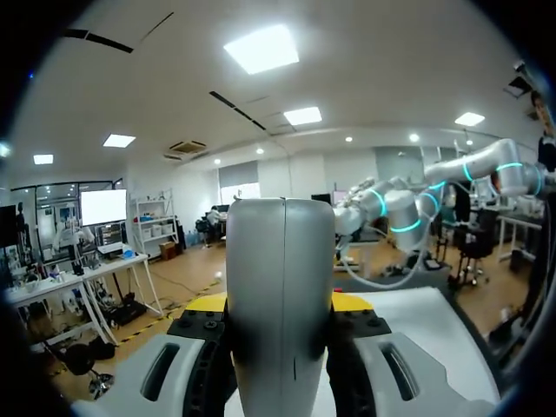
<question>How far back is point x=325, y=146 relative to point x=254, y=361, as seen by the camera? Answer in a sentence.</question>
<answer>I'd say 14.8 feet.</answer>
<question>What distance separates point x=307, y=168 from the camera? Tell me briefly.</question>
<answer>About 16.0 feet from the camera.</answer>
<question>What is the depth value of point x=275, y=86? Tell me briefly.</question>
<answer>6.5 feet or so.</answer>
<question>distance from camera to point x=190, y=91? Answer in a sentence.</question>
<answer>Point x=190, y=91 sits about 5.6 feet away.</answer>
<question>distance between point x=419, y=162 and point x=275, y=86? Tell me briefly.</question>
<answer>Roughly 14.2 feet in a straight line.</answer>
<question>what is distance of point x=393, y=162 to the camera
Tell me briefly.</question>
<answer>About 13.7 feet from the camera.</answer>
<question>i need the depth for point x=419, y=162
Answer in a sentence.</question>
<answer>The camera is 12.8 feet from point x=419, y=162.</answer>
